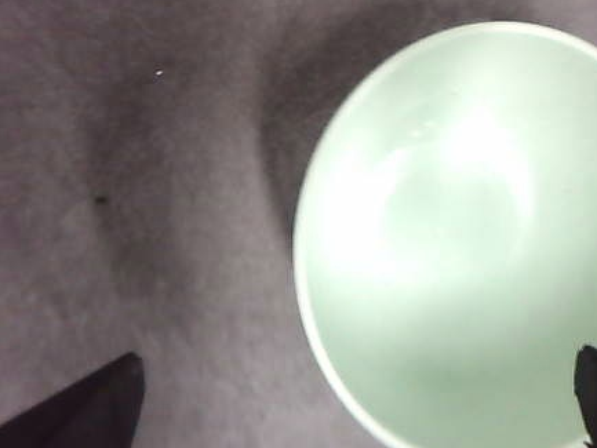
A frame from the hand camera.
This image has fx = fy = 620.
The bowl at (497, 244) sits 23.6 cm from the camera.
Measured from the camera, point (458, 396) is 21.3 cm away.
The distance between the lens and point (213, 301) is 22.6 cm.
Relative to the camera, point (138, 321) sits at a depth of 22.2 cm.
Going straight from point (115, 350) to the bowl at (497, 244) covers 14.3 cm.
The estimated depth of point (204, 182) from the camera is 22.3 cm.
